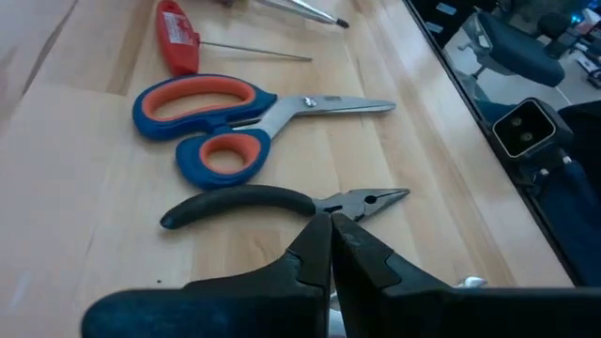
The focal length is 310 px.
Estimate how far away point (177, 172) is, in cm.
16.1
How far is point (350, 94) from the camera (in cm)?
26.4
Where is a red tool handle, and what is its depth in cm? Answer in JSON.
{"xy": [178, 37], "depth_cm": 19.9}
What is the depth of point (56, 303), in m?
0.112
